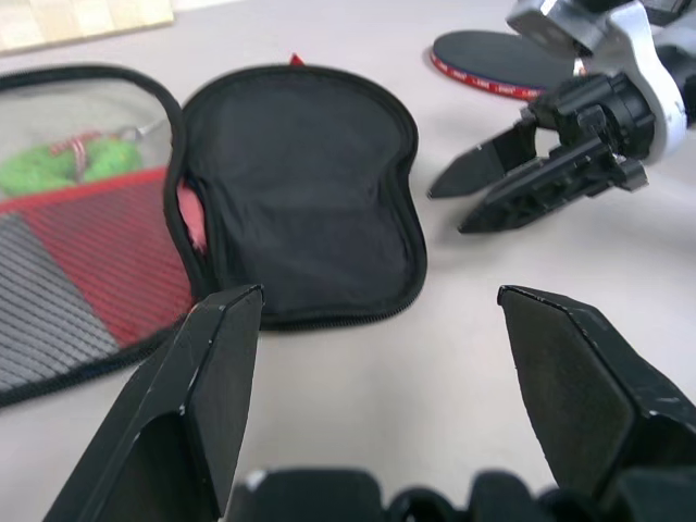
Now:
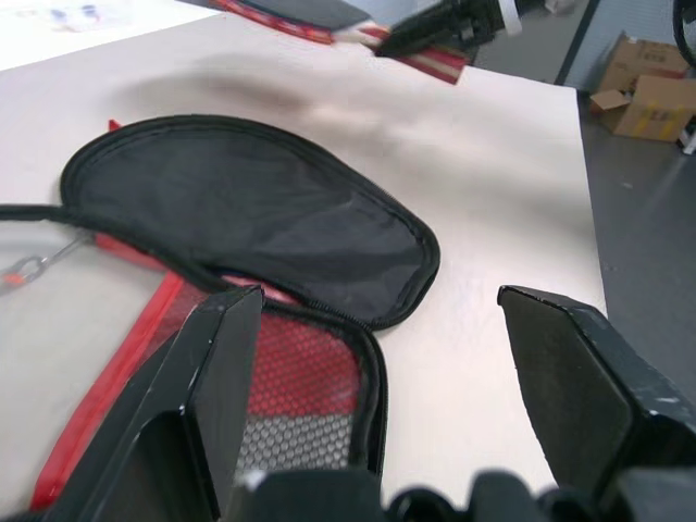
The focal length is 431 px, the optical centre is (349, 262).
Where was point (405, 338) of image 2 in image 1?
[545, 236]
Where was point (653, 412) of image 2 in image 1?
on the gripper
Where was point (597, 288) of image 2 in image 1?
out of view
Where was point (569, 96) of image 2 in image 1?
out of view
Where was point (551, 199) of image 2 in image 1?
out of view
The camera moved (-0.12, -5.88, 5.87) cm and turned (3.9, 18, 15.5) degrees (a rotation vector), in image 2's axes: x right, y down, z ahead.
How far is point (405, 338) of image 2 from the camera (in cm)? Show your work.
In image 1: (545, 236)
Lens distortion: small
Without the rotation = (545, 236) rotated by (-3.9, -18, -15.5) degrees = (390, 236)
Parallax in y = 236 - 338 = -102 px
Pixels from centre = 236 - 262 = -26 px
Depth = (focal length * move down - pixels from centre * move ahead) / parallax = (431 * (-5.88) - (-26) * 5.87) / (-102) = (-2534.28 - (-152.62)) / (-102) = -2381.66 / (-102) = 23.3 cm
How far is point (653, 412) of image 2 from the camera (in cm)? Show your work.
In image 1: it moves with the camera, so can't triangulate
Depth by eye: about 5.8 cm
